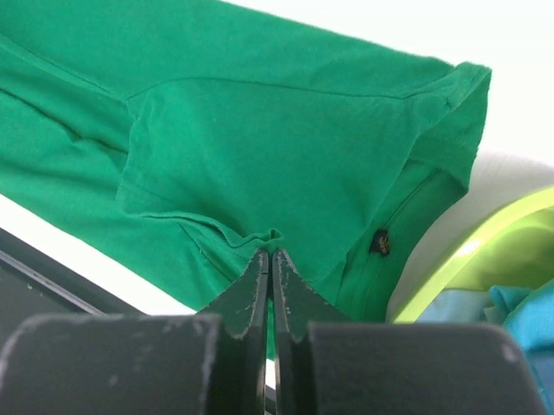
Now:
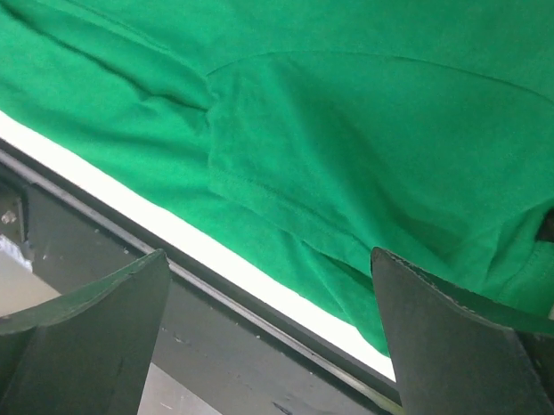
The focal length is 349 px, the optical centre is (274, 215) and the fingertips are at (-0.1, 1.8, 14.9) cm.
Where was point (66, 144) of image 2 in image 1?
out of view
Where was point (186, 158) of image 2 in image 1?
[107, 192]
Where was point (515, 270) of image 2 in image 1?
[358, 275]
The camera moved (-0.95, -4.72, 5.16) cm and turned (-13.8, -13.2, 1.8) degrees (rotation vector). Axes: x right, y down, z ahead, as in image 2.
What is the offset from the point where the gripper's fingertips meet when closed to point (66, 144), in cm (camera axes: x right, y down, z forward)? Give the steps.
In image 1: out of view, so can't triangulate
Depth ≈ 29.7 cm
Right of the camera ≈ -17.9 cm
Down from the camera ≈ -6.1 cm
From the fingertips = (right, down, depth) - fingertips = (-17.9, -6.1, 29.7) - (-0.1, 1.8, 14.9) = (-17.8, -7.9, 14.8) cm
If I closed now, would that point be between the fingertips? no
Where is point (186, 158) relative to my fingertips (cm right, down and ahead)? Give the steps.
In image 1: (107, 192)
Lens distortion: small
Corrected for the turn = (107, 192) rotated by (13.8, 13.2, -1.8) degrees = (191, 114)
Shift in y = 114 - 158 = -44 px
Pixels from centre = 114 - 215 = -101 px
Depth = (focal length · move down - pixels from centre · move ahead) / shift = (349 · (-4.72) - (-101) · 5.16) / (-44) = (-1647.28 - (-521.16)) / (-44) = -1126.12 / (-44) = 25.6 cm
Right of the camera = (x - centre x) · depth / focal length = (186 - 274) · 25.6 / 349 = -6.5 cm
Down from the camera = (y - centre y) · depth / focal length = (158 - 215) · 25.6 / 349 = -4.2 cm
From the fingertips = (right, down, depth) - fingertips = (-6.5, -4.2, 25.6) - (-0.1, 1.8, 14.9) = (-6.4, -6.0, 10.7) cm
If I closed now, would that point be between the fingertips? no
